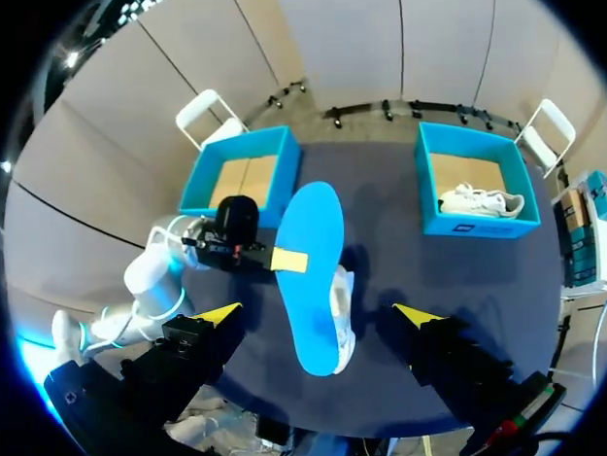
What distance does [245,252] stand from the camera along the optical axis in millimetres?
254

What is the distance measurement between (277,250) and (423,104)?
2.227 m

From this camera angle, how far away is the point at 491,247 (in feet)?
1.366

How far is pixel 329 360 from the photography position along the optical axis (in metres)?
0.226

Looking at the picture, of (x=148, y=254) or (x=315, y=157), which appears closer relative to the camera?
(x=148, y=254)

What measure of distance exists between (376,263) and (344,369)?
0.308 m

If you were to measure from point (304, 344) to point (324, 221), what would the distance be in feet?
0.537

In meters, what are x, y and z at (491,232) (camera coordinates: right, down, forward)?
(0.526, 0.009, 0.393)

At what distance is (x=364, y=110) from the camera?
5.597ft

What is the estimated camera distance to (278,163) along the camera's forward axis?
55.2 cm

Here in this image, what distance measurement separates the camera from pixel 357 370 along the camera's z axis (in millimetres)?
435

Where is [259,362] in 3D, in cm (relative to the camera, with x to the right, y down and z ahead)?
(-14.0, 40.4, 51.5)

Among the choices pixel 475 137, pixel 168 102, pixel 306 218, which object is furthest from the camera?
pixel 168 102

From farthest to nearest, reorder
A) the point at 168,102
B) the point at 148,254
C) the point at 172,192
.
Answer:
the point at 172,192, the point at 168,102, the point at 148,254

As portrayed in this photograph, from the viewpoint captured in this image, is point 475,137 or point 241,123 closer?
point 475,137

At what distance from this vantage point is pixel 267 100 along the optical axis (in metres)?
2.081

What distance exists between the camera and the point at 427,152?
43.3cm

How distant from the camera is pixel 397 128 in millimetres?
1529

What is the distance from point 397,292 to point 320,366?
33.4 cm

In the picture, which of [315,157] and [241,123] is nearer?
[315,157]

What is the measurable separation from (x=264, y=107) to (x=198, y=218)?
231.3 cm

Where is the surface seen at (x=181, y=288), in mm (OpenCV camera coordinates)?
(-240, 114, 335)

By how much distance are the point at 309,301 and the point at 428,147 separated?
621 mm
